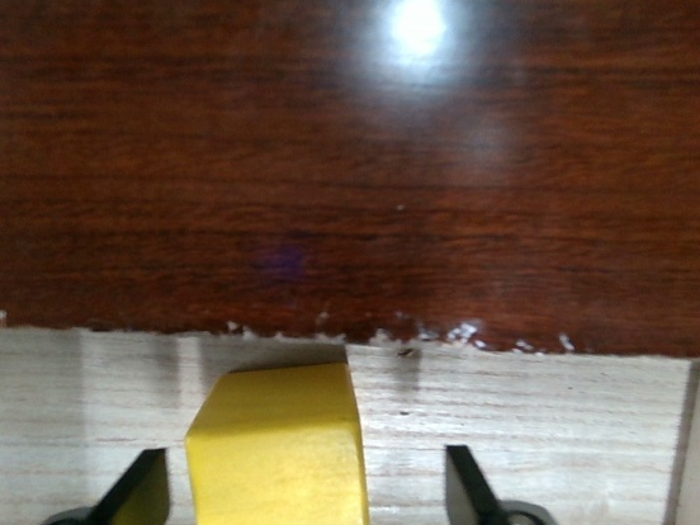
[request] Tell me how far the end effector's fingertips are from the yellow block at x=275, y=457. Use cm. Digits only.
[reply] 3.4
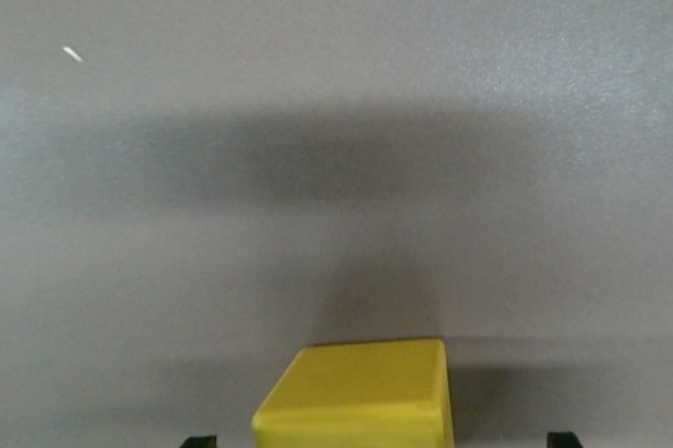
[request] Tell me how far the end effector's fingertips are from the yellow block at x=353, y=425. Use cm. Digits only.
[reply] 2.3
